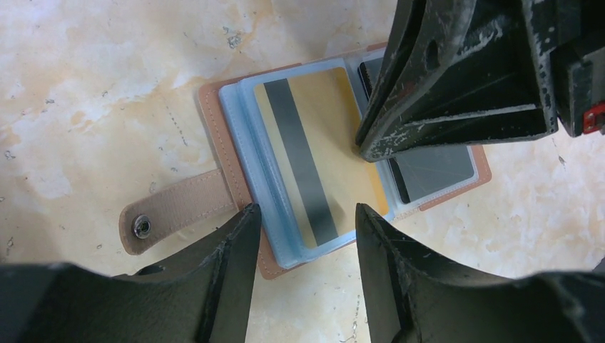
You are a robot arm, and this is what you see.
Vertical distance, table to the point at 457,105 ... 6.8 cm
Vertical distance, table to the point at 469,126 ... 5.7 cm
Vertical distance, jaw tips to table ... 2.0 cm
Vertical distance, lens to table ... 16.4 cm
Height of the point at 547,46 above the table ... 10.9 cm
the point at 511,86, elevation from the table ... 8.2 cm
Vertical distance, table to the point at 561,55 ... 10.9 cm
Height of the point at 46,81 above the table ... 0.0 cm
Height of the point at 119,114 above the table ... 0.0 cm
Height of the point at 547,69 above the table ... 10.3 cm
